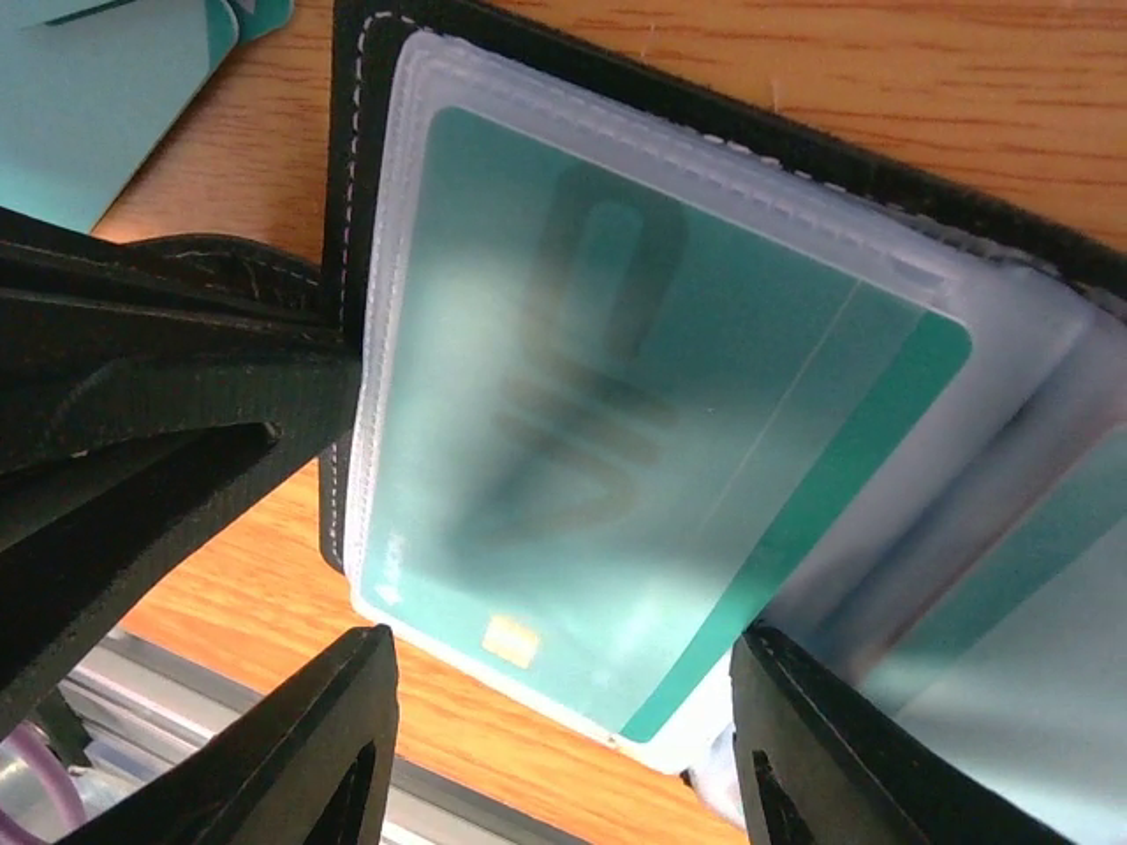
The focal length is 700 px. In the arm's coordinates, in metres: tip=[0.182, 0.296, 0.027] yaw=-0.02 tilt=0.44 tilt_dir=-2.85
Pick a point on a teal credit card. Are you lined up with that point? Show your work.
Teal credit card: at (643, 396)
Where the gripper would land: (579, 632)
Error right in the image ≈ 0.006 m
Error up in the image ≈ 0.041 m
Image right, in the arm's axes = (cos(yaw), sin(yaw)) = (cos(-0.02), sin(-0.02)) = (1.000, -0.020)
Image up, in the arm's axes = (-sin(yaw), cos(yaw)) = (0.020, 1.000)
Move = error right × image right + error up × image up = 0.006 × (1.000, -0.020) + 0.041 × (0.020, 1.000) = (0.007, 0.041) m
New position = tip + move = (0.182, 0.296) + (0.007, 0.041) = (0.189, 0.337) m
Length of the move = √(0.007² + 0.041²) = 0.042 m
Lined up (within 0.02 m)? 0.042 ≥ 0.02, so no
